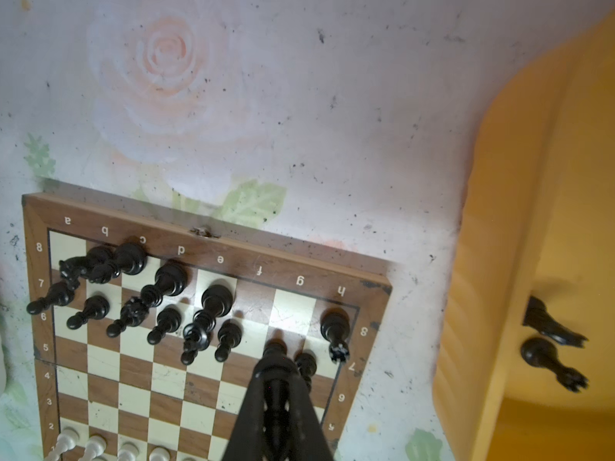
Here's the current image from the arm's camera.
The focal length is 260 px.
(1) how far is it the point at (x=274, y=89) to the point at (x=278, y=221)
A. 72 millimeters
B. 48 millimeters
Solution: A.
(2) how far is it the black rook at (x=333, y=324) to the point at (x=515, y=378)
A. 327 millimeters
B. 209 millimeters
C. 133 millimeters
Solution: C.
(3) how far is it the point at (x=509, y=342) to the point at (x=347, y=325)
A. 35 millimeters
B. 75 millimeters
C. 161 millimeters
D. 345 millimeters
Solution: B.
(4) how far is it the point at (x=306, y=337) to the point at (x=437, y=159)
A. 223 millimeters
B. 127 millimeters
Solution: B.
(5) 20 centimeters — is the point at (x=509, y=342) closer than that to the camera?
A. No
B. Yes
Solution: B.
